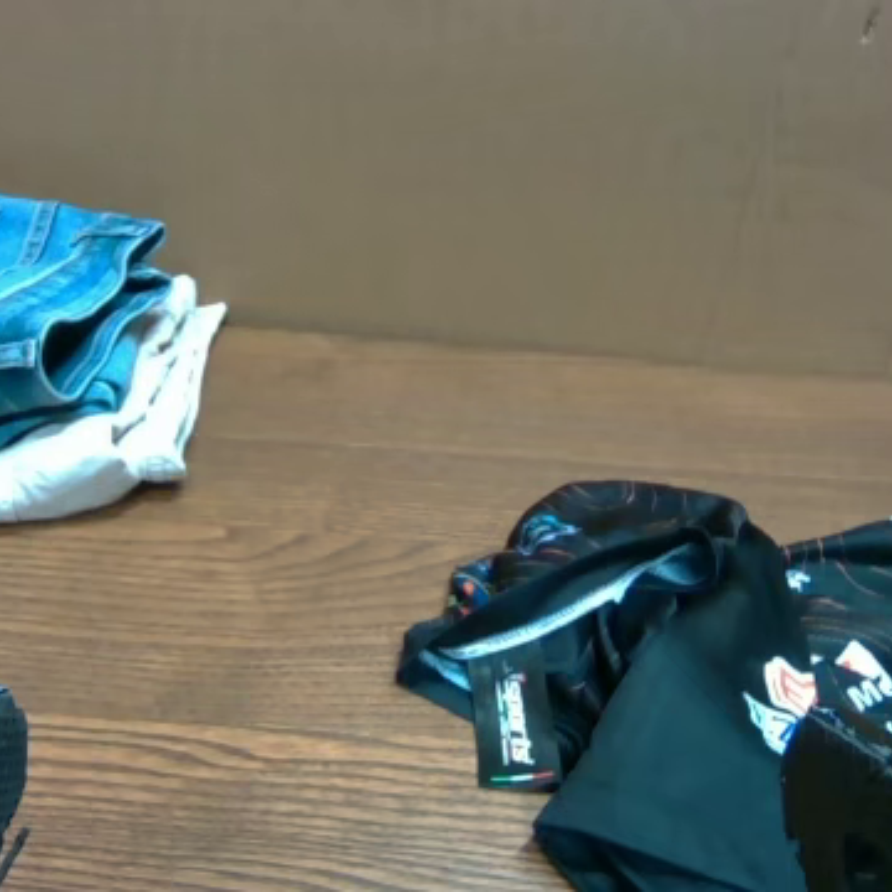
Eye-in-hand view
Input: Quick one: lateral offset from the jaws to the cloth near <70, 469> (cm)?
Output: Left: 16.0 centimeters.
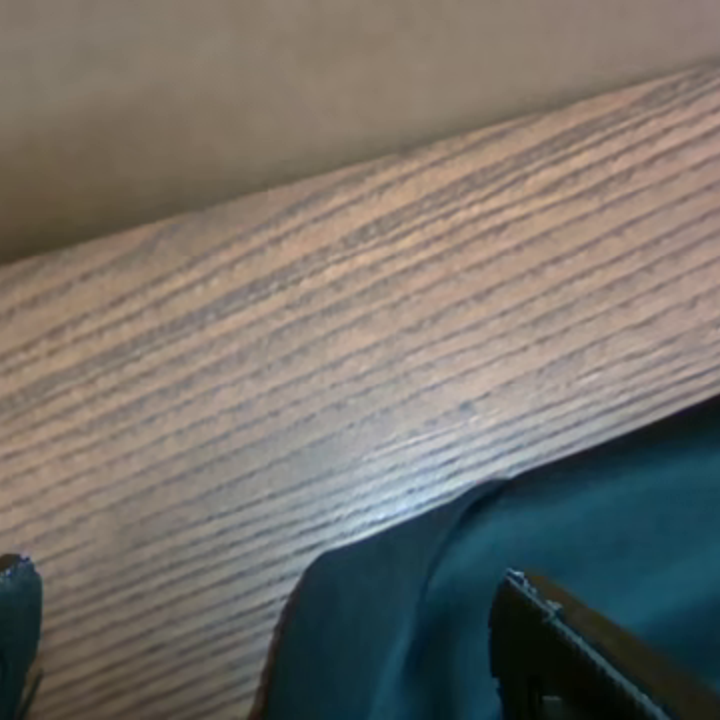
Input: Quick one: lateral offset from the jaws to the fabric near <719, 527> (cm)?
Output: Right: 8.8 centimeters.
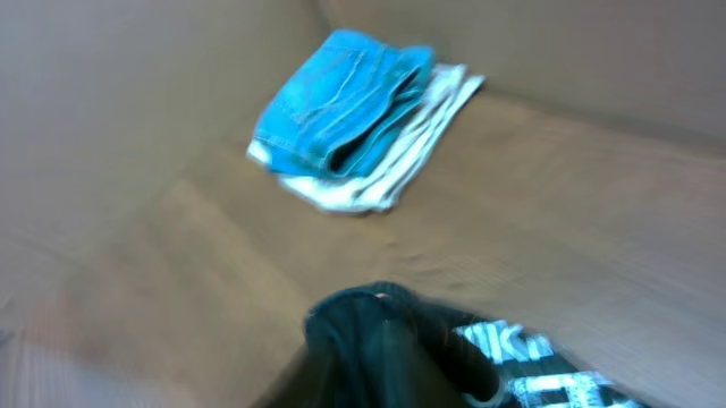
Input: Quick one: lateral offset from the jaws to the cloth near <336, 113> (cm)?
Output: Left: 3.4 centimeters.
